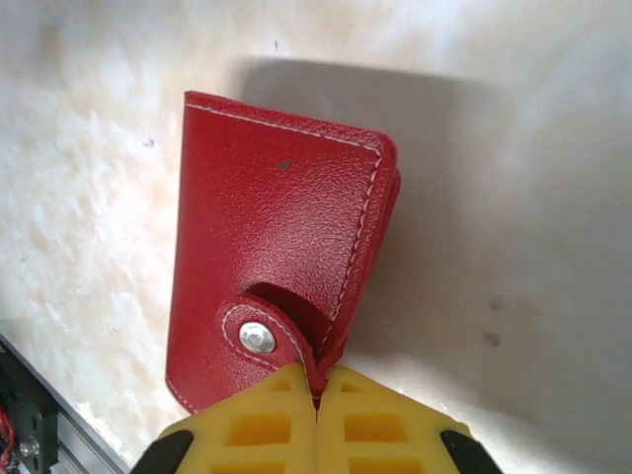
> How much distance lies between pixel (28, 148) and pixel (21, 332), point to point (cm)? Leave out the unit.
13.4
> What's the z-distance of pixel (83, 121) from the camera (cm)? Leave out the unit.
18.5
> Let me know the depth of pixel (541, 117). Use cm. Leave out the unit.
8.2
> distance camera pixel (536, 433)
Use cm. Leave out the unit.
9.2
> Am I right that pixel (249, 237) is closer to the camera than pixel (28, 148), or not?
Yes.
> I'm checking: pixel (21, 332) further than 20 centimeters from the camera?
Yes.
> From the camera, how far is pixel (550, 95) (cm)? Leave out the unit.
8.1
